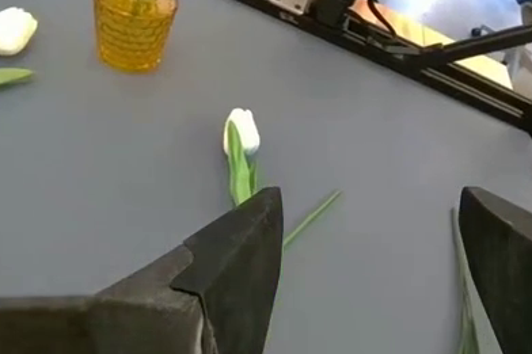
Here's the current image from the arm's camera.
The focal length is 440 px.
Operator: In an image editor, if I drag the yellow vase horizontally until it overlaps the gripper, which direction, right or left, do I drag?
A. left
B. right
Robot: B
Operator: Where would the yellow vase land, top or bottom, once the image is given a quarter-turn counterclockwise?
A. bottom
B. top
Robot: A
